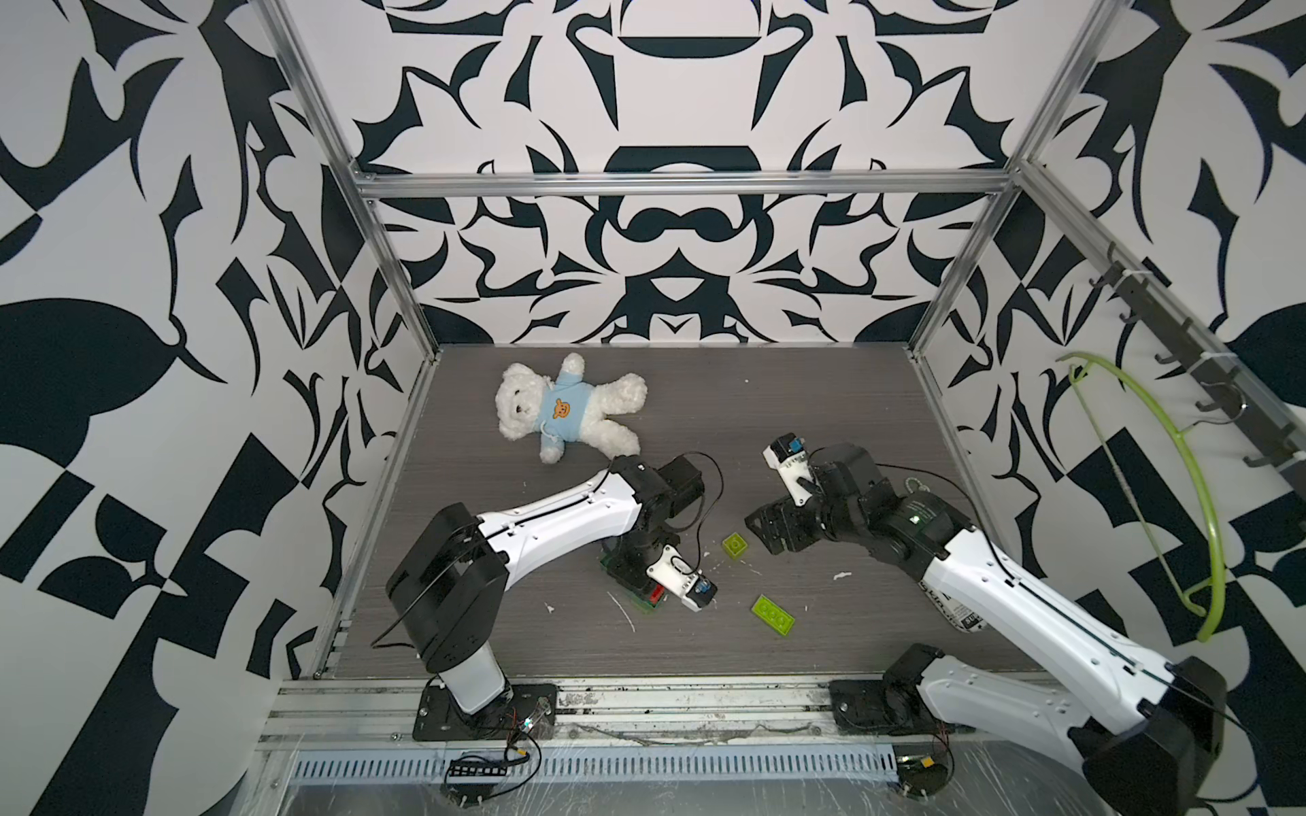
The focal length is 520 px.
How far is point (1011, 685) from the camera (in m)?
0.561
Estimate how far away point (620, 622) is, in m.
0.840
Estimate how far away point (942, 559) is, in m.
0.503
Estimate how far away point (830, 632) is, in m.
0.834
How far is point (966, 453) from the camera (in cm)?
110.7
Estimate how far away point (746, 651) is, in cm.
81.2
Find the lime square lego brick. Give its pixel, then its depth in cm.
(734, 545), 90.2 cm
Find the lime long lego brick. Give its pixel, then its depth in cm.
(770, 613), 84.2 cm
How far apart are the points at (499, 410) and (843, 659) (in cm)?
75.6
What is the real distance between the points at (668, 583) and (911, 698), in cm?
33.4
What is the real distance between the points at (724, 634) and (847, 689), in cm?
19.3
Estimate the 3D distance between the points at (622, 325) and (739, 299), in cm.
27.9
